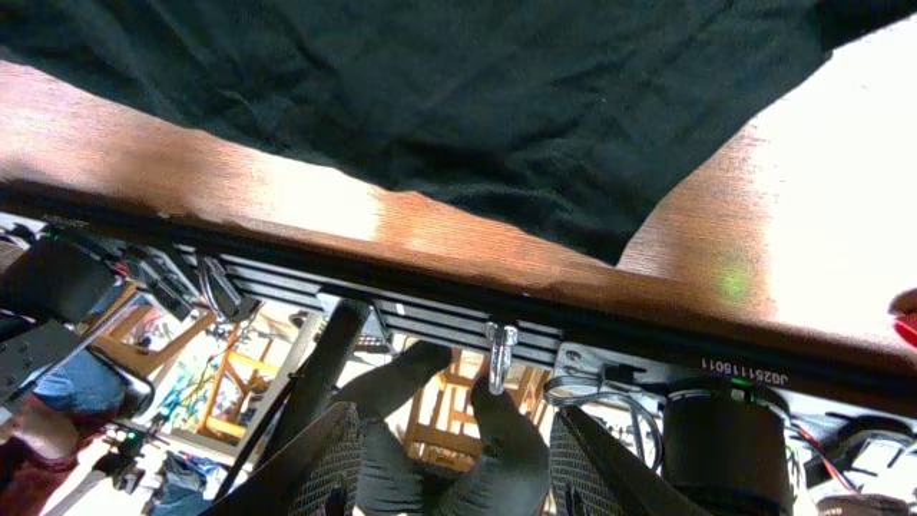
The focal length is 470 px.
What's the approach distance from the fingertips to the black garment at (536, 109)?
129 mm
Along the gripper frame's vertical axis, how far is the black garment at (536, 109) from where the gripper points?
up by 46 mm
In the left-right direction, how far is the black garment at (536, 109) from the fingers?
right by 33 mm
